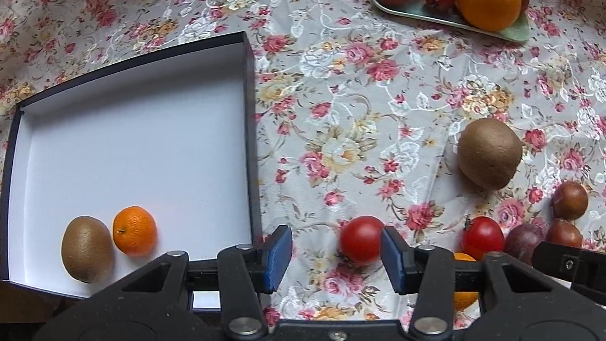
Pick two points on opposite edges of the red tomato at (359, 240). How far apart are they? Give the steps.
Physical size ≈ 3.5 cm
Edges: (356, 265), (364, 215)
Size in pixels = √((364 − 356)² + (265 − 215)²) = 51 px
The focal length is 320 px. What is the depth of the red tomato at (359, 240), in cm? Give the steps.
Depth = focal length × physical size ÷ size in pixels = 320 × 3.5 ÷ 51 = 22.0 cm
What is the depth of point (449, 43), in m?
0.288
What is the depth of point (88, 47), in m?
0.300
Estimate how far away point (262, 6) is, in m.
0.306
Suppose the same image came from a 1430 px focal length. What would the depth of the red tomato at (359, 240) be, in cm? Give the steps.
Depth = focal length × physical size ÷ size in pixels = 1430 × 3.5 ÷ 51 = 98.1 cm
